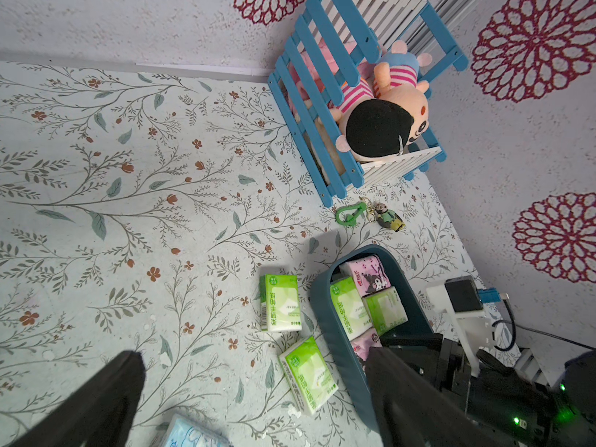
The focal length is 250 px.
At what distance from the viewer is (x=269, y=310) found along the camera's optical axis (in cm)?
35.1

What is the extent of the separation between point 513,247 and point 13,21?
3.414ft

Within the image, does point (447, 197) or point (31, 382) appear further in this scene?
point (447, 197)

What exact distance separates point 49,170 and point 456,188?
0.87 m

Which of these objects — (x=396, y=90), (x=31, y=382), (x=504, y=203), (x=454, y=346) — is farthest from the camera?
(x=504, y=203)

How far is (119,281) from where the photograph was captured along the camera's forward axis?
28.4cm

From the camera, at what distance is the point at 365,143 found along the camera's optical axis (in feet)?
1.44

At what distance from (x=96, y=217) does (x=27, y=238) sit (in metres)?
0.07

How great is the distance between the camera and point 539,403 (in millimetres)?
282

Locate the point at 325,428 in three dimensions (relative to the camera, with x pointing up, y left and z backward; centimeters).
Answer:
(-26.7, -3.5, -35.9)

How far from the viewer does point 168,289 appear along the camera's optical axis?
12.27 inches

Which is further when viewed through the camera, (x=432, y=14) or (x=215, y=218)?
(x=432, y=14)

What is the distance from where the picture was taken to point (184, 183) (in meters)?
0.37

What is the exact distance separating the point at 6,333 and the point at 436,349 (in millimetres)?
488

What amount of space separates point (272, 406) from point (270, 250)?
20.3cm

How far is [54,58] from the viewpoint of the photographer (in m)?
0.34

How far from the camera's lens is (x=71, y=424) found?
0.174ft

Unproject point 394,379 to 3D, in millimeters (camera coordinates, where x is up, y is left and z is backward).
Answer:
(-46, -29, -84)

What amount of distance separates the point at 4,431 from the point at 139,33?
0.52 metres

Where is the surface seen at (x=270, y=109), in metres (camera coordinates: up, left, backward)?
(0.230, 0.063, -0.531)

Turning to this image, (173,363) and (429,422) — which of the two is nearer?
(429,422)

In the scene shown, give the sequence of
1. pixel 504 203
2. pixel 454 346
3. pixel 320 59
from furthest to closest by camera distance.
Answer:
pixel 504 203 → pixel 320 59 → pixel 454 346

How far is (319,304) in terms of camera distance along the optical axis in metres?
0.39
